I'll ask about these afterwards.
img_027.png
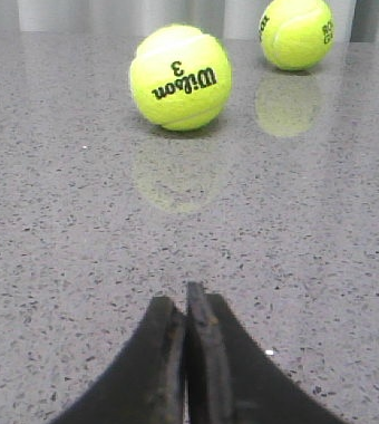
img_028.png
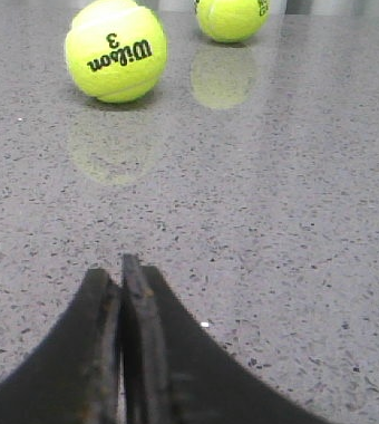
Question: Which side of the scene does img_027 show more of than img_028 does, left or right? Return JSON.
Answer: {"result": "left"}

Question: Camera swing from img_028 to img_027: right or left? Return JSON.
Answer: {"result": "left"}

